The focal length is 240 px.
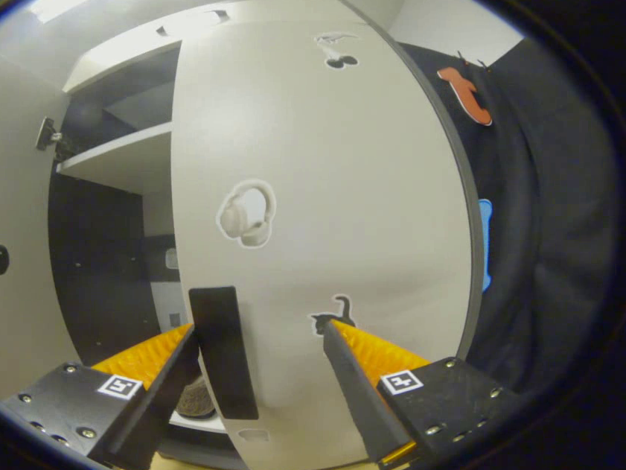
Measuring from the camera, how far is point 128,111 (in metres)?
0.311

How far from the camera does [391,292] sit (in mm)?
169

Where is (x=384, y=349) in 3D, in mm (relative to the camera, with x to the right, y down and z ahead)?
(42, 69, 112)

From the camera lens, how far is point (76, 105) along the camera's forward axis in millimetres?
187

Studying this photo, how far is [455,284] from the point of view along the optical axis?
0.177 metres

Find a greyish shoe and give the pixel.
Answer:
(196, 398)

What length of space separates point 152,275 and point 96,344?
254mm

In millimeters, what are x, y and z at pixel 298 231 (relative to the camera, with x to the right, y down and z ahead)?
(-10, -3, 163)

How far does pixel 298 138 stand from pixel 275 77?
0.263 ft

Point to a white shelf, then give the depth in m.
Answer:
(115,156), 0.232 m

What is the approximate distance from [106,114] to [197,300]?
0.469 m

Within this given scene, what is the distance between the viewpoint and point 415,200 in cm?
17.6

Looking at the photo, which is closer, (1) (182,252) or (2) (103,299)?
(1) (182,252)

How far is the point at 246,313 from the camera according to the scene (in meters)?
0.156

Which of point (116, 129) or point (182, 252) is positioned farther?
point (116, 129)

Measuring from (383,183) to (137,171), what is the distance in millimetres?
384

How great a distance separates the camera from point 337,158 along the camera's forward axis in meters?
0.170

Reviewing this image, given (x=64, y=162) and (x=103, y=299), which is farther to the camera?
(x=103, y=299)

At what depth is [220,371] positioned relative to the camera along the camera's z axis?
0.128 meters
